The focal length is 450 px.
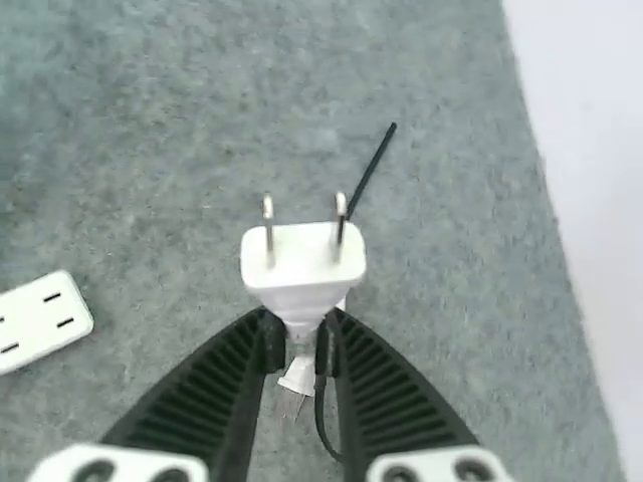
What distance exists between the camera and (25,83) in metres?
0.20

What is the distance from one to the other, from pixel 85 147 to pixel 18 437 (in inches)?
5.38

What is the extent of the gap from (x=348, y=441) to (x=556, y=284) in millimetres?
317

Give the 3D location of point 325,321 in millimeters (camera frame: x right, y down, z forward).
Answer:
(-2, 21, 116)

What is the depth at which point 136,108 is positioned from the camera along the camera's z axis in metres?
0.22

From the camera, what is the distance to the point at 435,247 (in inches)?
11.92

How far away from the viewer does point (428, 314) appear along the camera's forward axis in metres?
0.30

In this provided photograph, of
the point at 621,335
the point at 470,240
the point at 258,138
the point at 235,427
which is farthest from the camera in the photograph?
the point at 621,335

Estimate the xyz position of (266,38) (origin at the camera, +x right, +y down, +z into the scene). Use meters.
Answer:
(-0.036, -0.111, 0.249)

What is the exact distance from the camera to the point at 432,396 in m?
0.09

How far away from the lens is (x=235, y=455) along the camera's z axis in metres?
0.08

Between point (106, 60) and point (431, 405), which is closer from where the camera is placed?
point (431, 405)

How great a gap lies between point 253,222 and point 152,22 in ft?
0.36

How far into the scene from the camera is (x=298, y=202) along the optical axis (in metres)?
0.26

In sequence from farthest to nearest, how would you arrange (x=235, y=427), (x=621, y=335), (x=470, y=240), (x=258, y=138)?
(x=621, y=335) → (x=470, y=240) → (x=258, y=138) → (x=235, y=427)

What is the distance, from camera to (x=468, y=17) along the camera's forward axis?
0.31m

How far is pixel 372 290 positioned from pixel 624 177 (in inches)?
7.19

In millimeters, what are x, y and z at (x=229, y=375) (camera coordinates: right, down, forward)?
(-22, 28, 96)

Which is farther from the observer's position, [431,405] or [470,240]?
[470,240]

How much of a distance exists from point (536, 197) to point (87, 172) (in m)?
0.30

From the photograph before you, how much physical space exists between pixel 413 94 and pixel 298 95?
7.9 cm

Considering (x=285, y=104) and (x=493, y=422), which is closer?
(x=285, y=104)

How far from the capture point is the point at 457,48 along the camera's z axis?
306mm
